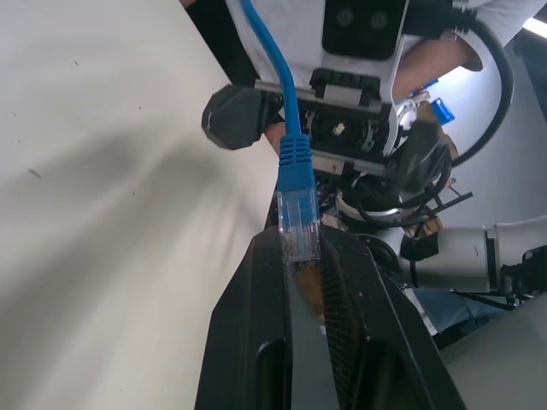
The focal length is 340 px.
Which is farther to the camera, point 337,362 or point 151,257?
point 151,257

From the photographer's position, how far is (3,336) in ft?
0.40

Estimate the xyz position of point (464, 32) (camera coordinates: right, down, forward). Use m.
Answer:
(0.098, -0.090, 0.171)

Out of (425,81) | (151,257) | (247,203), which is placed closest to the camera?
(151,257)

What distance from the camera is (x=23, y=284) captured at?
0.14m

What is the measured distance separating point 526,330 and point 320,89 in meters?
0.27

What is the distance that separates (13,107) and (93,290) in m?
0.10

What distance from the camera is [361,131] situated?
0.19 m

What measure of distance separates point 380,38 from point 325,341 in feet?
0.53

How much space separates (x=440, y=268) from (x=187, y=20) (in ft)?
1.66

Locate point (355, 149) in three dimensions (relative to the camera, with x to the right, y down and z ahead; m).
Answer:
(0.046, -0.032, 0.190)

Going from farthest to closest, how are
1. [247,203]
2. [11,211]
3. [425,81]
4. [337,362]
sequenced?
1. [425,81]
2. [247,203]
3. [11,211]
4. [337,362]

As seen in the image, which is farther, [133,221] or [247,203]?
[247,203]

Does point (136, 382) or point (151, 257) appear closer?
point (136, 382)

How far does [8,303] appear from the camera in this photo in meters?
0.13

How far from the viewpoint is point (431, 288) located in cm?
33.6

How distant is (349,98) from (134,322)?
0.17 metres

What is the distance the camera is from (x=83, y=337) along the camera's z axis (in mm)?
149

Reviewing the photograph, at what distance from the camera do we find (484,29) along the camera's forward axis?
0.17 meters

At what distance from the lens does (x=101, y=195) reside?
0.644ft

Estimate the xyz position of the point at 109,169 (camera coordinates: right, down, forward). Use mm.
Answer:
(-103, -23, 212)

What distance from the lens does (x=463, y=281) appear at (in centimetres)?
32.1

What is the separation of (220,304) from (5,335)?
11.0cm
